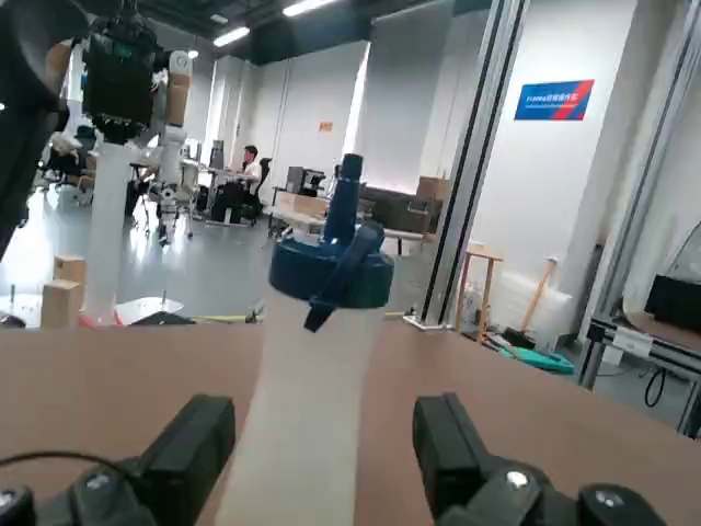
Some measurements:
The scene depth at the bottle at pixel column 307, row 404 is 0.2 meters.
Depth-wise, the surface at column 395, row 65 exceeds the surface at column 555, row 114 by 2.2 meters.
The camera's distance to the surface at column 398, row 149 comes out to 5.4 meters.
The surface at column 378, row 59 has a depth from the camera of 5.8 meters.
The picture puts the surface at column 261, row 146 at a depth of 6.7 meters.
